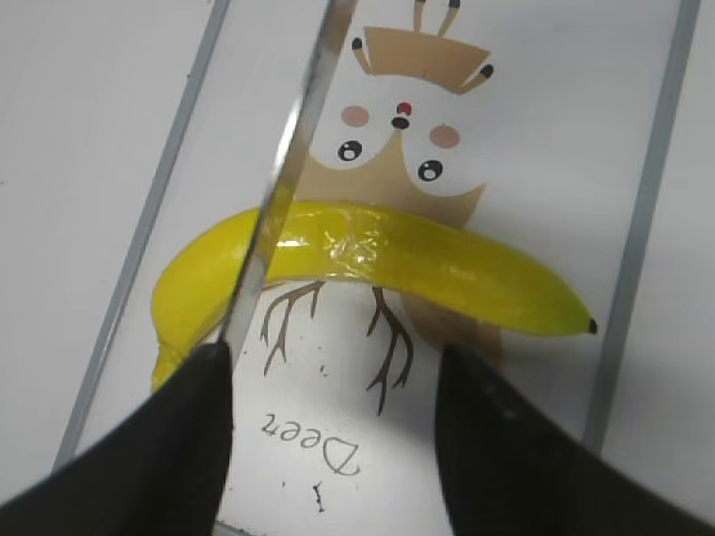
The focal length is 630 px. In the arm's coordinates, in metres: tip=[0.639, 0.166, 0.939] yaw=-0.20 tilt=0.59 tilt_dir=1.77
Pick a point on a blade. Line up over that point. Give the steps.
Blade: at (307, 108)
Where the gripper would land: (417, 367)
Offset right in the picture ~ -0.048 m
Offset up in the picture ~ 0.116 m
Picture right, in the arm's axes = (cos(yaw), sin(yaw)) = (cos(-0.20), sin(-0.20)) = (0.980, -0.199)
Picture up, in the arm's axes = (-sin(yaw), cos(yaw)) = (0.199, 0.980)
Move = offset right * picture right + offset up * picture up = -0.048 * (0.980, -0.199) + 0.116 * (0.199, 0.980) = (-0.024, 0.123) m
Target = tip + move = (0.639, 0.166) + (-0.024, 0.123) = (0.615, 0.289) m
Distance to move = sqrt((-0.024)**2 + 0.123**2) = 0.125 m
Lined up before moving (within 0.02 m)? 0.125 >= 0.02, so no
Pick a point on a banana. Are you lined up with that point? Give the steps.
Banana: at (398, 250)
Where the gripper would land: (417, 367)
Offset right in the picture ~ -0.003 m
Offset up in the picture ~ 0.045 m
Picture right, in the arm's axes = (cos(yaw), sin(yaw)) = (cos(-0.20), sin(-0.20)) = (0.980, -0.199)
Picture up, in the arm's axes = (-sin(yaw), cos(yaw)) = (0.199, 0.980)
Move = offset right * picture right + offset up * picture up = -0.003 * (0.980, -0.199) + 0.045 * (0.199, 0.980) = (0.006, 0.045) m
Target = tip + move = (0.639, 0.166) + (0.006, 0.045) = (0.645, 0.211) m
Distance to move = sqrt(0.006**2 + 0.045**2) = 0.045 m
Lined up (within 0.02 m)? 0.045 >= 0.02, so no
